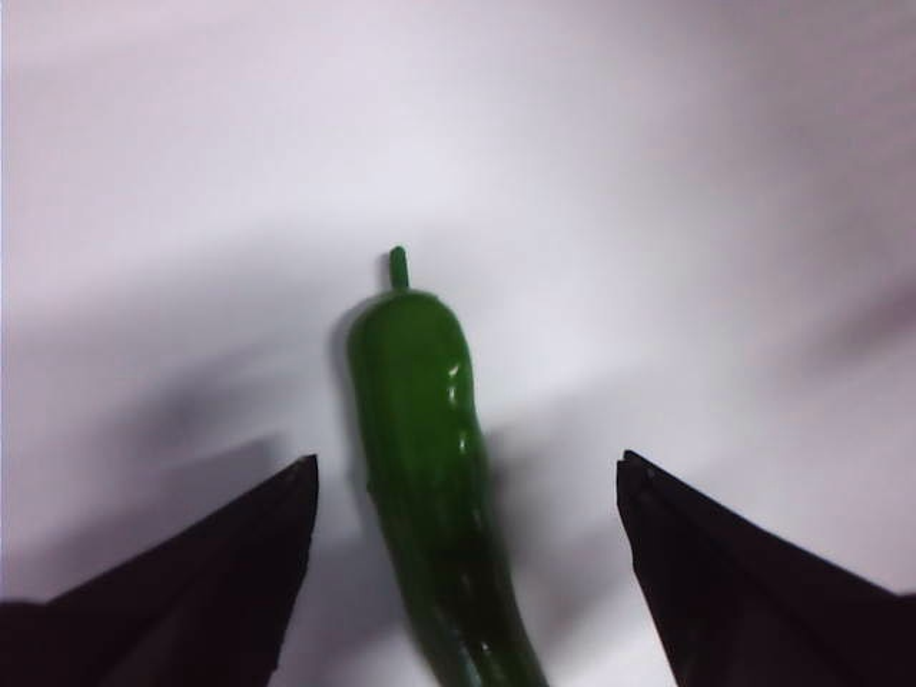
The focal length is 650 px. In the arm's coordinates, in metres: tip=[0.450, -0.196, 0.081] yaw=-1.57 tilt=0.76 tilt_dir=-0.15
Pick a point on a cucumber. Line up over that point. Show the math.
Cucumber: at (425, 460)
Spot straight below the gripper: (451, 501)
Gap right in the image ~ -0.007 m
Gap up in the image ~ 0.010 m
Image right, in the arm's axes = (cos(yaw), sin(yaw)) = (cos(-1.57), sin(-1.57)) = (0.001, -1.000)
Image up, in the arm's axes = (-sin(yaw), cos(yaw)) = (1.000, 0.001)
Move = gap right * image right + gap up * image up = -0.007 * (0.001, -1.000) + 0.010 * (1.000, 0.001) = (0.010, 0.007) m
Goal = tip + move = (0.450, -0.196) + (0.010, 0.007) = (0.460, -0.189) m
Distance to move = sqrt(0.010**2 + 0.007**2) = 0.012 m
Already lined up (within 0.02 m)? 0.012 < 0.02, so yes
